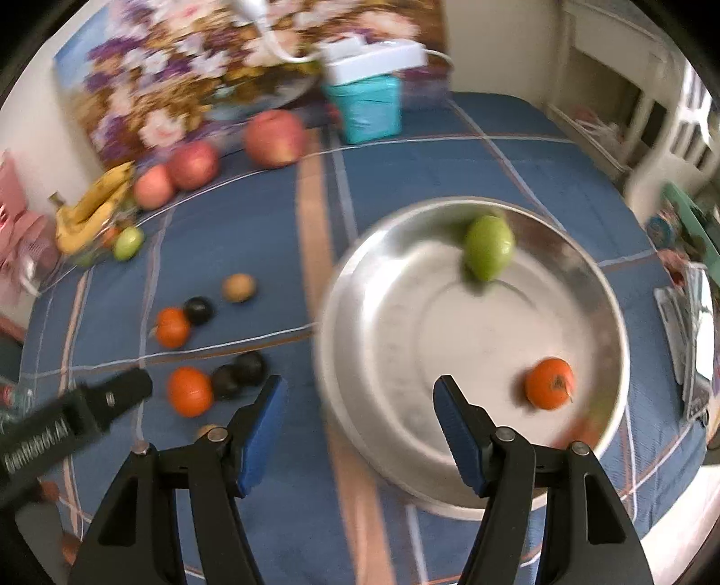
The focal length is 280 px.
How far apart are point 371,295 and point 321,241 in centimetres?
7.0

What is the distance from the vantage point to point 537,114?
0.32m

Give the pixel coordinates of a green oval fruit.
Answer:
[488,248]

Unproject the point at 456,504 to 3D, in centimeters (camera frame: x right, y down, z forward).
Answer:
(5.4, 10.9, 11.9)

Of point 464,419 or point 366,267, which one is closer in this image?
point 464,419

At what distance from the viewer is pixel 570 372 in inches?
5.45

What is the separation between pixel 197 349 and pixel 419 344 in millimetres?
186

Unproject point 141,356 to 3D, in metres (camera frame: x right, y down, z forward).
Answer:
(-0.223, 0.049, 0.216)

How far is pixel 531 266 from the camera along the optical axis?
20.0 cm

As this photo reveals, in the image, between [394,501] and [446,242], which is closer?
[394,501]

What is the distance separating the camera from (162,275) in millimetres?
254

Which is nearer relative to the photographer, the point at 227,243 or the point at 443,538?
the point at 443,538

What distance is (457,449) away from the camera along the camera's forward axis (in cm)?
7.9

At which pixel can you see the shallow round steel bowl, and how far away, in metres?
[356, 324], 0.192 metres

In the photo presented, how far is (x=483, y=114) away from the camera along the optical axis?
315mm

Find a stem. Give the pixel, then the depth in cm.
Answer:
[555, 381], 13.8 cm

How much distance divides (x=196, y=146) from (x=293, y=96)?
14.8cm

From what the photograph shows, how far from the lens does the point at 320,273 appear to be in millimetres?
222

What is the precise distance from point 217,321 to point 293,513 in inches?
6.63

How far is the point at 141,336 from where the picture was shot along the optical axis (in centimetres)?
22.6

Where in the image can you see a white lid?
[377,62]
